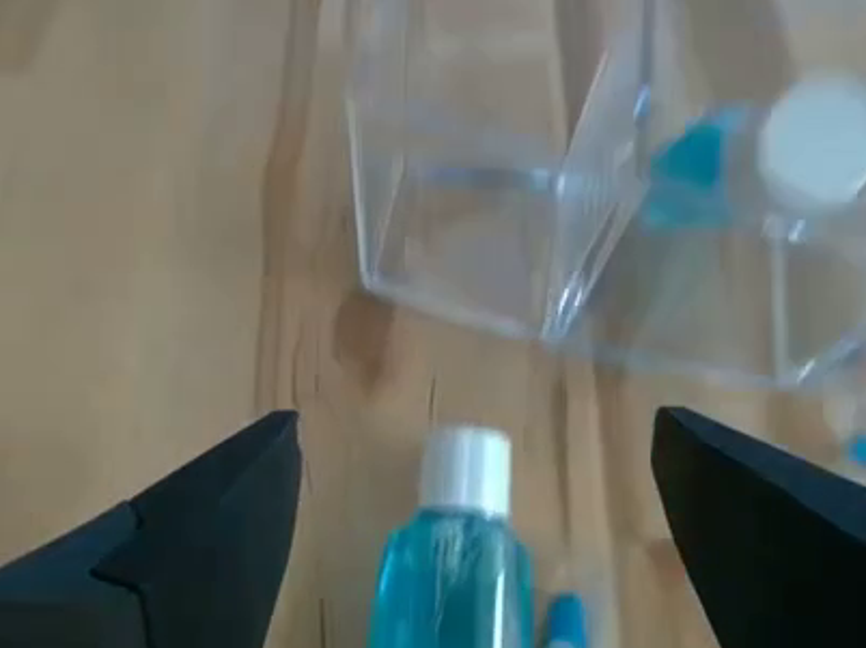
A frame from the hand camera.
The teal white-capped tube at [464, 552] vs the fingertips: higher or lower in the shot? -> Lower.
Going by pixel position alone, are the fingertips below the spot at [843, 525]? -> No.
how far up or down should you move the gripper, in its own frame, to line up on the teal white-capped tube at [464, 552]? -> 4.1 cm down.
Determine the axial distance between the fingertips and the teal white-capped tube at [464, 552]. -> Approx. 2.2 cm.
